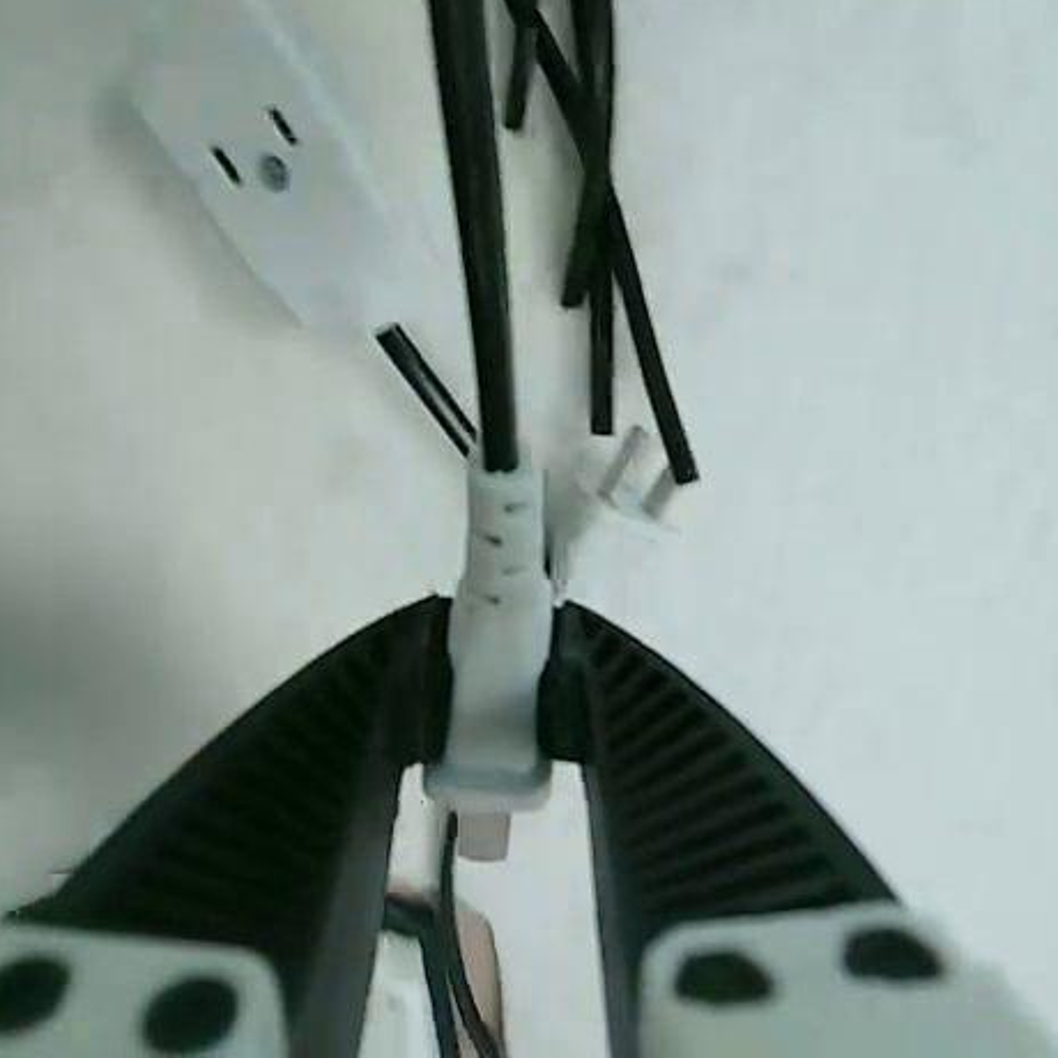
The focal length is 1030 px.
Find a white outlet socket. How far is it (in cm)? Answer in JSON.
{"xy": [238, 104], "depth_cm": 18.5}
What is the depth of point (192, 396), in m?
0.204
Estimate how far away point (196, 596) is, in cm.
21.7
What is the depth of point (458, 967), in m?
0.244
